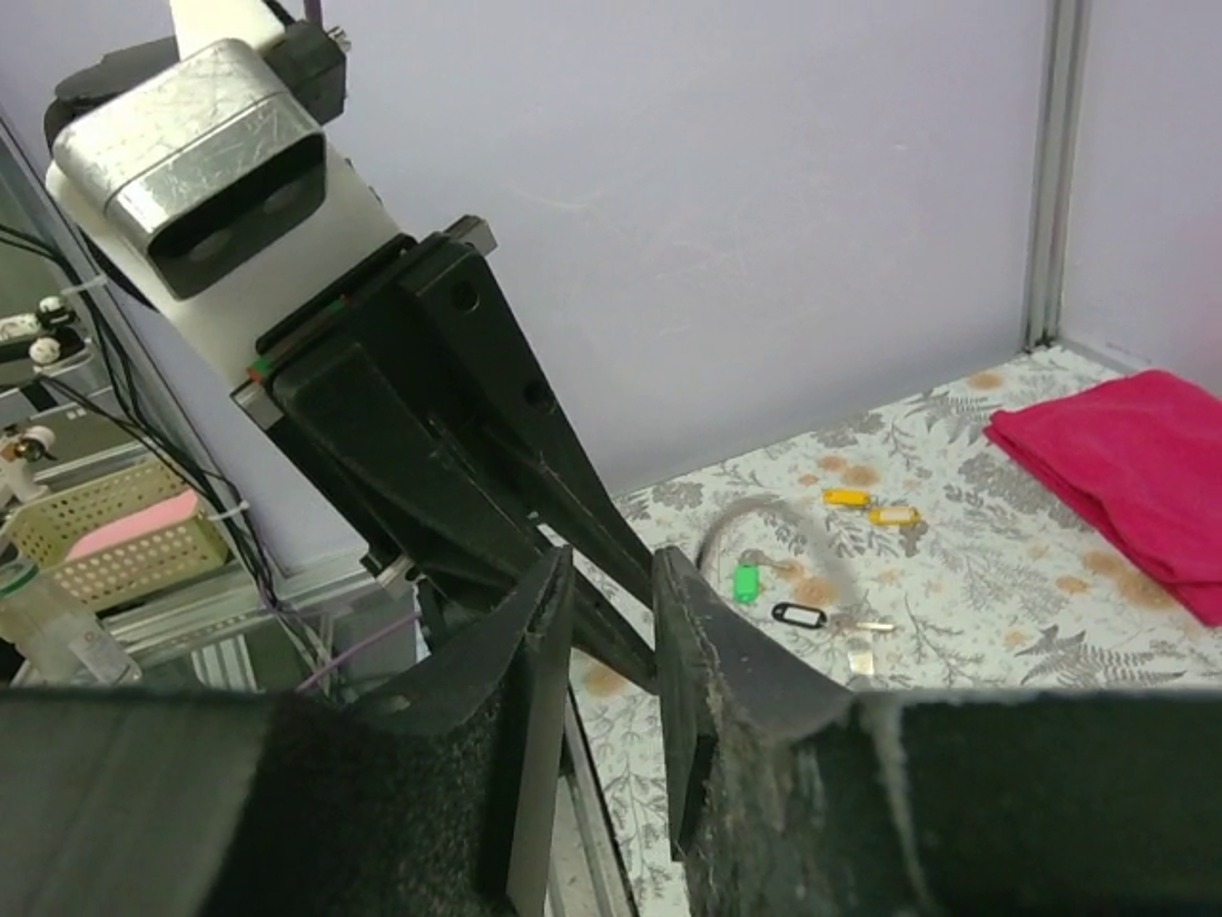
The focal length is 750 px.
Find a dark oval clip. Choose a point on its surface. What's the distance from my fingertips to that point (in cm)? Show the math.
Where the fingertips would meet: at (614, 560), depth ≈ 14.9 cm
Dark oval clip: at (783, 606), depth ≈ 66.6 cm
Forward = object depth − fingertip depth = 66.6 − 14.9 = 51.7 cm
Right of the fingertips ≈ 14.8 cm
Down from the fingertips ≈ 10.6 cm
Straight-line distance = √(forward² + right² + down²) = √(51.7² + 14.8² + 10.6²) = 54.8 cm
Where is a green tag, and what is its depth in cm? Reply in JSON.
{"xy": [745, 574], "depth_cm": 71.1}
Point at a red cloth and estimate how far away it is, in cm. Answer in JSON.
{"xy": [1127, 449], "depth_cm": 70.2}
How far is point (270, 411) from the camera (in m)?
0.184
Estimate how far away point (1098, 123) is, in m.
0.806
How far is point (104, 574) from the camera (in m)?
0.877
